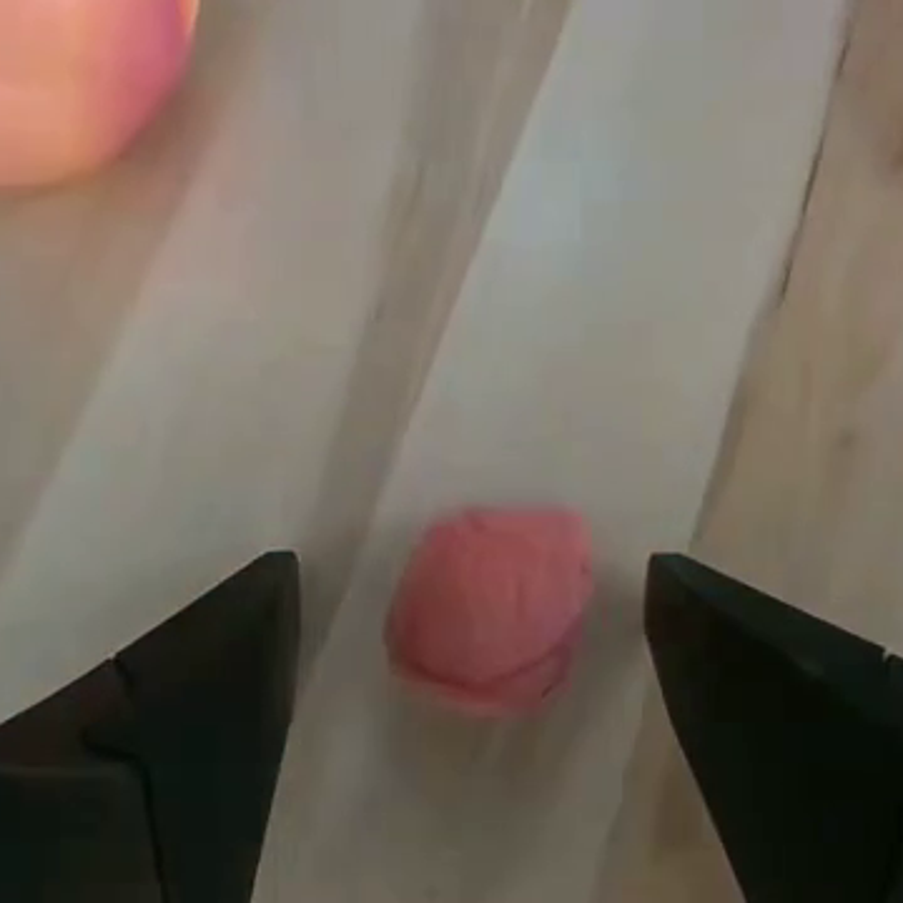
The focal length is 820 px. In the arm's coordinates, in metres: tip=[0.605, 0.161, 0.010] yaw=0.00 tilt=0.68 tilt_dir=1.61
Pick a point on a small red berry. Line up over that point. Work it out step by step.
Small red berry: at (490, 603)
Spot straight below the gripper: (497, 587)
Error right in the image ≈ -0.001 m
Error up in the image ≈ -0.003 m
Image right, in the arm's axes = (cos(yaw), sin(yaw)) = (cos(0.00), sin(0.00)) = (1.000, 0.000)
Image up, in the arm's axes = (-sin(yaw), cos(yaw)) = (0.000, 1.000)
Move = error right × image right + error up × image up = -0.001 × (1.000, 0.000) + (-0.003) × (0.000, 1.000) = (-0.001, -0.003) m
Target = tip + move = (0.605, 0.161) + (-0.001, -0.003) = (0.604, 0.158) m
Length of the move = √((-0.001)² + (-0.003)²) = 0.003 m
Lined up before moving (within 0.02 m)? 0.003 < 0.02, so yes
